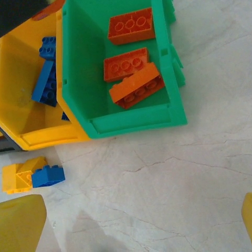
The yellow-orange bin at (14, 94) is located 280 millimeters from the end effector's fingertips.
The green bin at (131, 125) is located 142 millimeters from the end effector's fingertips.
